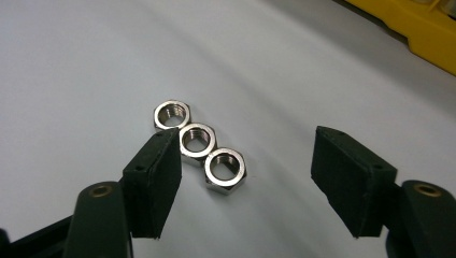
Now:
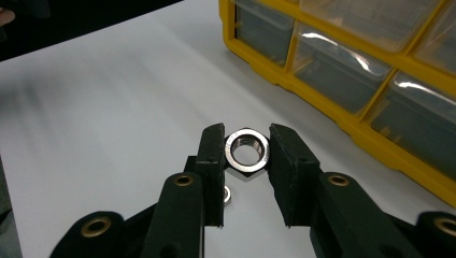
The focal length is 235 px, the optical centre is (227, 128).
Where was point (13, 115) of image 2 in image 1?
out of view
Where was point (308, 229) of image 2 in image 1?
hidden
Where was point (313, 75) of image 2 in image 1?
out of view
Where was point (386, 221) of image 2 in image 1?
on the gripper
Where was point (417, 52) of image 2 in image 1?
out of view
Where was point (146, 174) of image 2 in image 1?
[50, 114]
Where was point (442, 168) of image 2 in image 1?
out of view
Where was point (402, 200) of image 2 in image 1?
out of view
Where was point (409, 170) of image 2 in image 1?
out of view
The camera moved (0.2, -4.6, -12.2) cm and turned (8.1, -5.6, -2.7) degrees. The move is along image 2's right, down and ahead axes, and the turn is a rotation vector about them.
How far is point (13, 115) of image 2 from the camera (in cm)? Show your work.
Same point in image 1: out of view, so can't triangulate
Depth by eye ≈ 33.2 cm
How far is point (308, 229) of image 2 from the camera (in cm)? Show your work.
Same point in image 1: hidden, so can't triangulate
Depth by eye ≈ 23.1 cm
